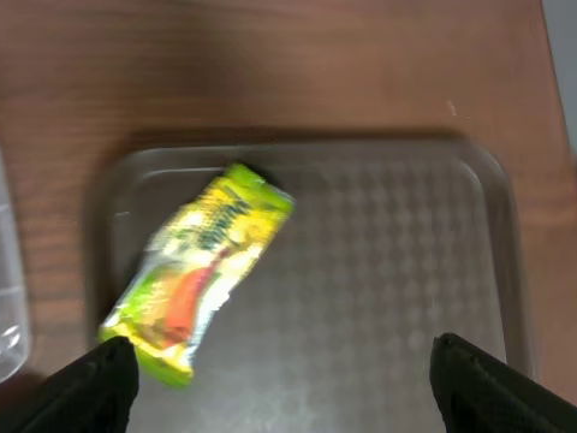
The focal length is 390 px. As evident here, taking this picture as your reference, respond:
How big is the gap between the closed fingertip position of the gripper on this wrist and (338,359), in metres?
0.18

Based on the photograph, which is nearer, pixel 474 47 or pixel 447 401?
pixel 447 401

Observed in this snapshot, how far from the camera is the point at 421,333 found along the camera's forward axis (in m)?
0.28

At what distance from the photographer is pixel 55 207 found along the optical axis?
22.6 centimetres

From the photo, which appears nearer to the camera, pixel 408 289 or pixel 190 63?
pixel 190 63

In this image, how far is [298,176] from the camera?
269mm

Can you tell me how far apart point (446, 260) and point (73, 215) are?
25.9 cm

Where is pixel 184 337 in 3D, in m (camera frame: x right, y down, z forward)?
(-0.060, 0.069, 0.222)

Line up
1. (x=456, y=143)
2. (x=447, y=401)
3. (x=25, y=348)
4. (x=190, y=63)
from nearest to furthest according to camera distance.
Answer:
(x=447, y=401), (x=25, y=348), (x=190, y=63), (x=456, y=143)

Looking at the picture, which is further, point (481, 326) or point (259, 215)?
point (481, 326)

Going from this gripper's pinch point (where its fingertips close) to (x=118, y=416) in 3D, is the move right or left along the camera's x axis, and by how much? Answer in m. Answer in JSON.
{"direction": "left", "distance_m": 0.035}

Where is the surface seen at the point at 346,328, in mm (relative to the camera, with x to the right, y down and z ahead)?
(40, 77, 269)

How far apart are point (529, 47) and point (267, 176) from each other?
0.27m

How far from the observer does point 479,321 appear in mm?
301

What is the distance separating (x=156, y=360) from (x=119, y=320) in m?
0.03

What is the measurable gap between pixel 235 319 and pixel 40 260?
0.392 ft

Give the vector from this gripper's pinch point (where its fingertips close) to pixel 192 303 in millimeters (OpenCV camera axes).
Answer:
(-53, 17, 131)

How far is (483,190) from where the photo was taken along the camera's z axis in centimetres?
31.7

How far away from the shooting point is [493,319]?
0.30 m

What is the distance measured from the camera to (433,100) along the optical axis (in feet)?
1.02

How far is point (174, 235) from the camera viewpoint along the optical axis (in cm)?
23.4

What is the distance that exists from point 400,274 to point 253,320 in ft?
0.37

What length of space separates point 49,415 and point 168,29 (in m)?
0.25

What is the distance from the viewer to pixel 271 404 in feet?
0.82

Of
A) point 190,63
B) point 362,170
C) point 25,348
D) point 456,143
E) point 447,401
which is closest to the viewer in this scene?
point 447,401

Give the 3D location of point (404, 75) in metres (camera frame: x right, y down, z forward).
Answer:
(0.091, -0.111, 0.307)

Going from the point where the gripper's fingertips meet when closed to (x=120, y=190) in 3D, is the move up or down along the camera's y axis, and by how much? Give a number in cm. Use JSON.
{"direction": "up", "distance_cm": 5.0}
